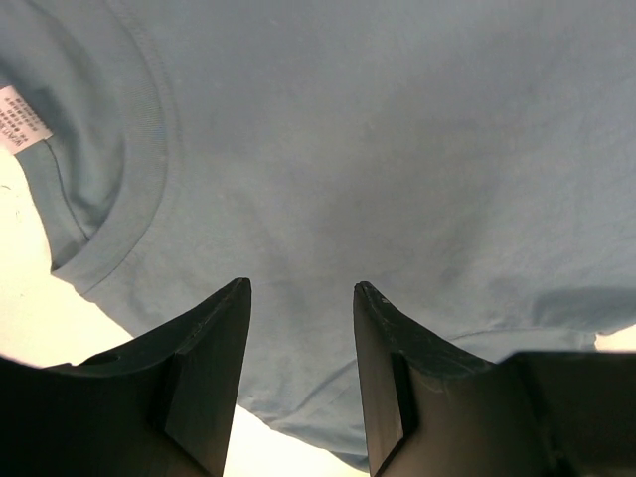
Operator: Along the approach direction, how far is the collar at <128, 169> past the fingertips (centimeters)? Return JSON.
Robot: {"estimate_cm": 7.7}
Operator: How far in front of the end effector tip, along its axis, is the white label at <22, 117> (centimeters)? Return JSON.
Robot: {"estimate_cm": 8.4}
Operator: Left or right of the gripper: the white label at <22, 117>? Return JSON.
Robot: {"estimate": "left"}
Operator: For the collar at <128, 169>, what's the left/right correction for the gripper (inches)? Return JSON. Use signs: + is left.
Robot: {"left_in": 3.6}
